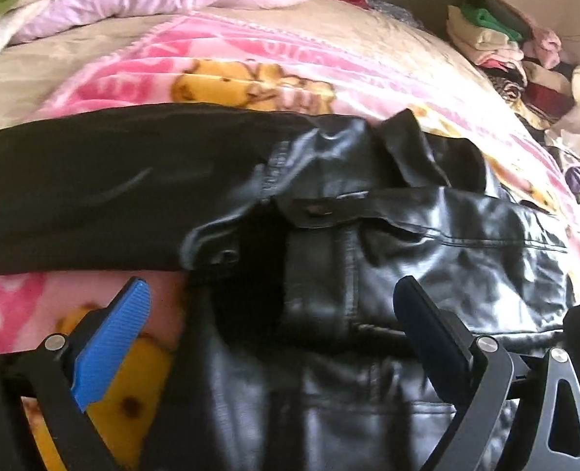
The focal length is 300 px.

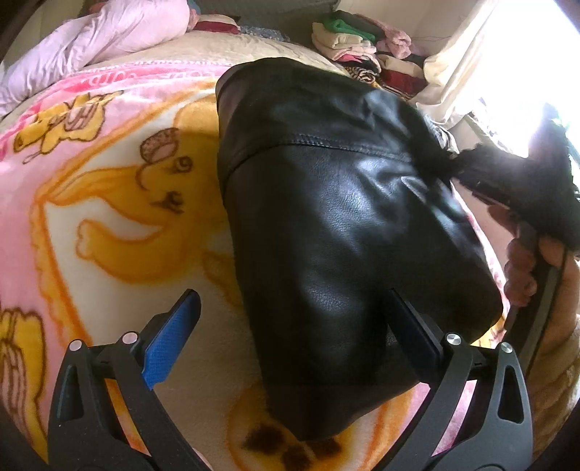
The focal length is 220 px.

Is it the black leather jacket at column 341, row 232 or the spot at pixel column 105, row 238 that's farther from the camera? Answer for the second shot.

spot at pixel column 105, row 238

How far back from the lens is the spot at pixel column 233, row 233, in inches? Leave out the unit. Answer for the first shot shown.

7.2

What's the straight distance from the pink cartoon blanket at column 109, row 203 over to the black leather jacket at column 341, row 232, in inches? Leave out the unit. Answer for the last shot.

7.7

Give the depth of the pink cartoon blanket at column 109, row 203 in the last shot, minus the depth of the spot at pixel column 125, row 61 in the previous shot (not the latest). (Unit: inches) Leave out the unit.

-5.8

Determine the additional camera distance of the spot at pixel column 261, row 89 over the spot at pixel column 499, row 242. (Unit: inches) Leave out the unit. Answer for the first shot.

2.4

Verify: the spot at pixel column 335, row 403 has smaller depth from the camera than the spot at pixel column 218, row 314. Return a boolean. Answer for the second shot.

true

